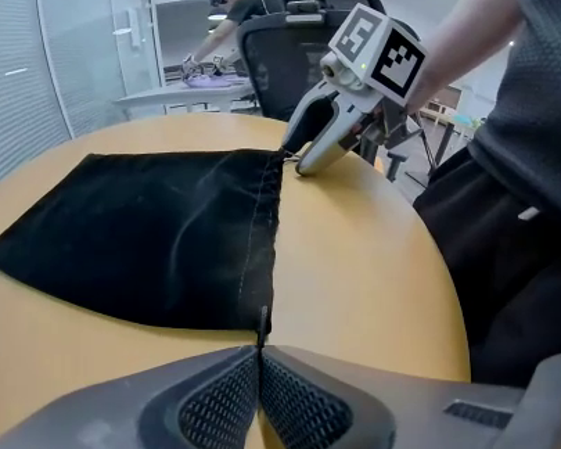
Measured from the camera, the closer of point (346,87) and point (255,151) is point (346,87).
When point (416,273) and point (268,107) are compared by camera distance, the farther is point (268,107).
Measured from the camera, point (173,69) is 345.0 centimetres away.
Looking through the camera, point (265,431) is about 8.5 centimetres away.
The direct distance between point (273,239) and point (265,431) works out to 13.3 centimetres.
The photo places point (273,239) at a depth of 16.9 centimetres.
